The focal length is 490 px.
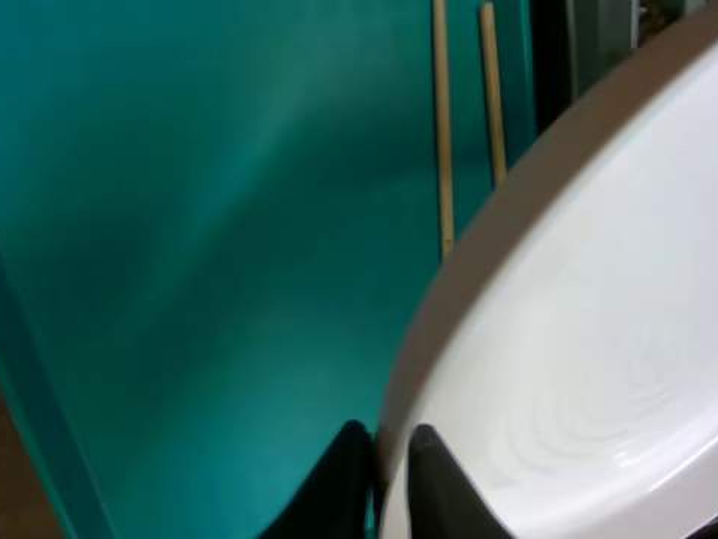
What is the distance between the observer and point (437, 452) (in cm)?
7.7

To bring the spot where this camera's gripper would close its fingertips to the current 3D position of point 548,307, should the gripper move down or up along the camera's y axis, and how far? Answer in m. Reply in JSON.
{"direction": "up", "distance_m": 0.026}

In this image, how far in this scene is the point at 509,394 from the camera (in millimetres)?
110

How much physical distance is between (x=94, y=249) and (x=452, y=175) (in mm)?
196

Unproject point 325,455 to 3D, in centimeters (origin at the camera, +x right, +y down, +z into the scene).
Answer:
(-0.5, 3.0, 7.8)

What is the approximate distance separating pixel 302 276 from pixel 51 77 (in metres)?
0.15

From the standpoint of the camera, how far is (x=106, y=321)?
0.26 meters

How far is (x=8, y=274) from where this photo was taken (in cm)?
24.5

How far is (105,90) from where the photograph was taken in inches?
9.30

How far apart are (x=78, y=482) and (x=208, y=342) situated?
0.10 meters

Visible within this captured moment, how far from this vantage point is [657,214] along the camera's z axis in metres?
0.10

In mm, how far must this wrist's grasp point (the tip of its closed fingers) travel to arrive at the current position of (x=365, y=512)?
20

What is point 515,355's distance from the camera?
10.5 centimetres

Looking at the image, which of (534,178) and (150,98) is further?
(150,98)

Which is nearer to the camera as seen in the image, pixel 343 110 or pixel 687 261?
pixel 687 261

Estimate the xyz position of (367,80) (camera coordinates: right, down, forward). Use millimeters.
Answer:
(5, -102, 262)

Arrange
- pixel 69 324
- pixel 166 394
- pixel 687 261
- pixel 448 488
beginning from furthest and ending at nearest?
pixel 166 394, pixel 69 324, pixel 687 261, pixel 448 488

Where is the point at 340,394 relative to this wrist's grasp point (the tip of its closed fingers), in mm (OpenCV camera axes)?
(-17, 44, 210)

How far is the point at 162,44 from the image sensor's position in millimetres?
237

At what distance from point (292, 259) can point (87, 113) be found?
12.1 centimetres

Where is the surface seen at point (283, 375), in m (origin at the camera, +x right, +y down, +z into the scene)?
(-0.044, 0.063, 0.292)

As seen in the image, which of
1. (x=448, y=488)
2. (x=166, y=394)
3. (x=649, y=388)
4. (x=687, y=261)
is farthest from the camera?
(x=166, y=394)

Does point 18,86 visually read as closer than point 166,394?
Yes

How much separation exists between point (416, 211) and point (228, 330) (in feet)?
0.42

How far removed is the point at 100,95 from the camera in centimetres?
23.6

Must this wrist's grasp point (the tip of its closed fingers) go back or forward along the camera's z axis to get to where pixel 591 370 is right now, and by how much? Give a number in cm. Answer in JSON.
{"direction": "forward", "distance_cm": 2.5}

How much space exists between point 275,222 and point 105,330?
0.10m
